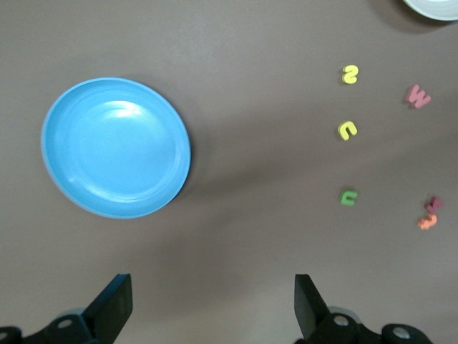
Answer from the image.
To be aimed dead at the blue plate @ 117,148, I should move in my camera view up.
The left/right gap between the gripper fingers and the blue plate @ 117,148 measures 153 mm to the left.
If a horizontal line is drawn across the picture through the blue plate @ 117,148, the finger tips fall below it.
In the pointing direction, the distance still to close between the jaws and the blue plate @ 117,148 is 239 mm.
